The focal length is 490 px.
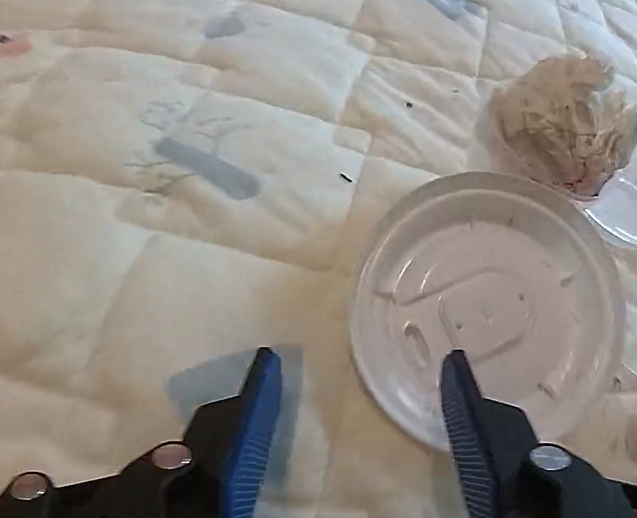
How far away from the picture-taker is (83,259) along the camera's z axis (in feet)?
0.50

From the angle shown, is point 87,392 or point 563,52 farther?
point 563,52

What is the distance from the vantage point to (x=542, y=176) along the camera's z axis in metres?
0.16

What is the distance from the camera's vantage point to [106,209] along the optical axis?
163 millimetres

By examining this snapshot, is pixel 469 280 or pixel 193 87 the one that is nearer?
pixel 469 280

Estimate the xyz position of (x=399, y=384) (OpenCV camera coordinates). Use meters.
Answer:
(0.025, 0.040, 0.153)

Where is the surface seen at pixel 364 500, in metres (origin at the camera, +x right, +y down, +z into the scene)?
(0.012, 0.071, 0.133)

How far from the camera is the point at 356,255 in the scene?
7.03 inches

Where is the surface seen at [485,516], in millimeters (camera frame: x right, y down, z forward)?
(28, 45, 73)

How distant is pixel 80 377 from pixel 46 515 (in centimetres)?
7.4

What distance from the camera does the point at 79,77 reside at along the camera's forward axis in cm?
19.6

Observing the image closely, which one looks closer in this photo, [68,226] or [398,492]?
[398,492]

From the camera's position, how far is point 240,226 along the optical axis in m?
0.17

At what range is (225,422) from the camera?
95mm

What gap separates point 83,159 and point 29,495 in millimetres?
138

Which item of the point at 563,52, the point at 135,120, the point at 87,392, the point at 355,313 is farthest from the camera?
the point at 563,52

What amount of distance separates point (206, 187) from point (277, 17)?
0.412 ft

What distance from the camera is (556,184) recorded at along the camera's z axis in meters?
0.16

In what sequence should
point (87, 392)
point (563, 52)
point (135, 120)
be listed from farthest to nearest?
point (563, 52) → point (135, 120) → point (87, 392)

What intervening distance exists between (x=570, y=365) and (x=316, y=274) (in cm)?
9.4

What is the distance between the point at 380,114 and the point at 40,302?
0.546 ft

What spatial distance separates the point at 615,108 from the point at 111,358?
189 millimetres

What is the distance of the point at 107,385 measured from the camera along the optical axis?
0.13 meters
